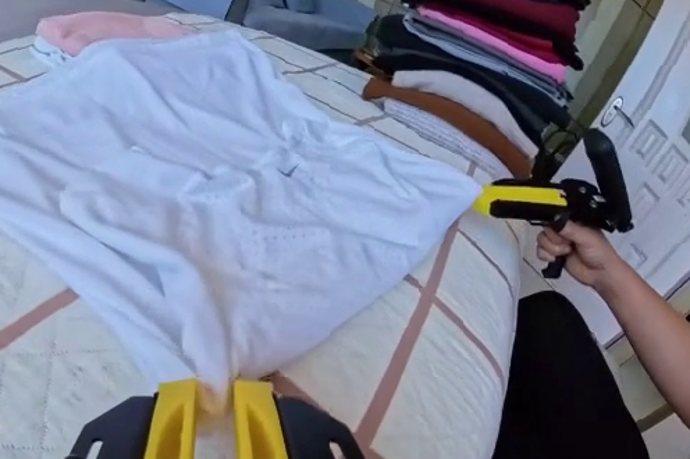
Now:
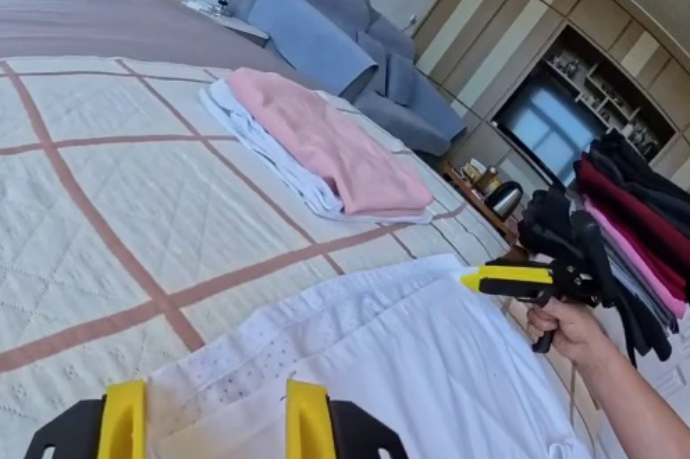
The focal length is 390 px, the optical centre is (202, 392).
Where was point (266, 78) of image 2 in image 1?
[75, 16]
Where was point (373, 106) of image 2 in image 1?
[269, 19]
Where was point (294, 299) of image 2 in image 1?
[72, 146]
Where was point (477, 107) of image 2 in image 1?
out of view
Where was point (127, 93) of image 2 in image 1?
out of view
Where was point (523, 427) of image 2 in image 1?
[359, 192]
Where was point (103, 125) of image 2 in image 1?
out of view
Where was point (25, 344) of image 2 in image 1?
out of view
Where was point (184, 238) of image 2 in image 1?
out of view
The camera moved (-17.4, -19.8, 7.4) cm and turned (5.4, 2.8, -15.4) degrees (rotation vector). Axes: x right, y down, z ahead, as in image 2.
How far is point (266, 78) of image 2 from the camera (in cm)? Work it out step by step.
Match in image 1: (75, 16)
Lens distortion: too large to triangulate
Estimated depth: about 46.3 cm
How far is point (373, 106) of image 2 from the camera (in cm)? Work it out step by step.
Match in image 1: (269, 19)
Lens distortion: too large to triangulate
Estimated depth: about 189.1 cm
